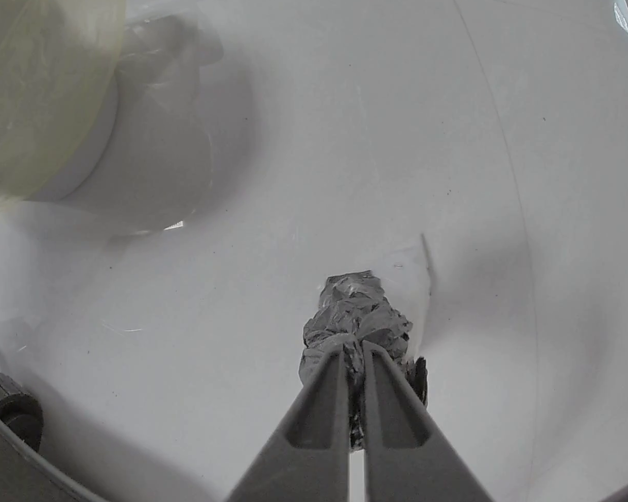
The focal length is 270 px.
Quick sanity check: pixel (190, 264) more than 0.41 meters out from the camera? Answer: no
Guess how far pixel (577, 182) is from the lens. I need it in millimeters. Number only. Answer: 257
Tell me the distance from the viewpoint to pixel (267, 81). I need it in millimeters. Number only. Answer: 239
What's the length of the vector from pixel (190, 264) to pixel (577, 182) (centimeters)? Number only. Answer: 49.6
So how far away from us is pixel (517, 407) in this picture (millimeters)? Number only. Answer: 276
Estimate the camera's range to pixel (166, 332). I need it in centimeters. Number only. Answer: 25.4
